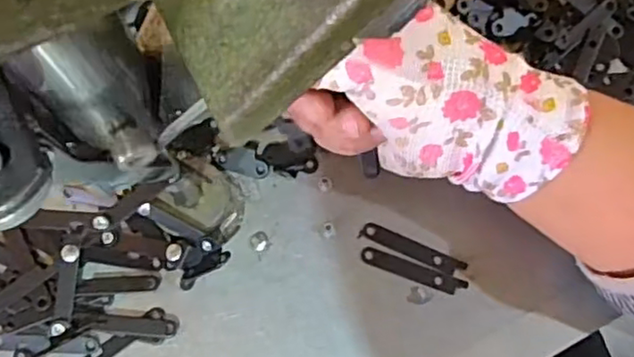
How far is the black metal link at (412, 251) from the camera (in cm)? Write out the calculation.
Endpoints: (362, 227), (464, 269)
True size ≈ 5.6 cm
Apparent size = √((464 − 362)² + (269 − 227)²) = 110 px
Focal length ≈ 640 px
Depth = focal length × true size ÷ apparent size = 640 × 5.6 ÷ 110 = 32.6 cm
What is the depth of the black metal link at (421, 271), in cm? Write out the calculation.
Endpoints: (361, 250), (465, 288)
True size ≈ 5.5 cm
Apparent size = √((465 − 361)² + (288 − 250)²) = 111 px
Depth = focal length × true size ÷ apparent size = 640 × 5.5 ÷ 111 = 31.7 cm
